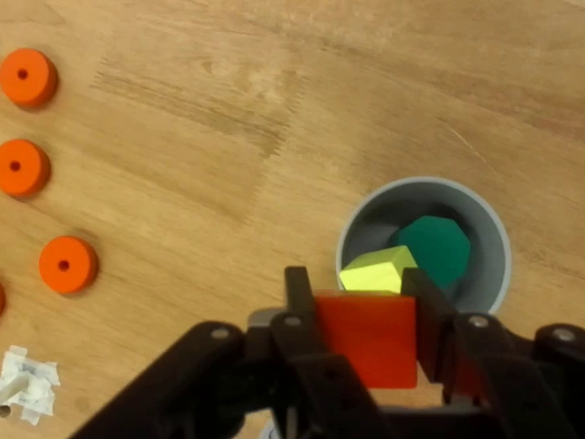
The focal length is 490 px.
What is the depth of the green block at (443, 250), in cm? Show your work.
Actual size ≈ 3.8 cm
Edges: (412, 222), (465, 270)
Apparent size = √((465 - 412)² + (270 - 222)²) = 72 px
Distance from the camera = focal length × actual size / apparent size = 490 × 3.8 / 72 = 25.9 cm
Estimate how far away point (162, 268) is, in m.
0.322
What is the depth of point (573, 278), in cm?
29.4
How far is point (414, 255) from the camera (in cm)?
26.5
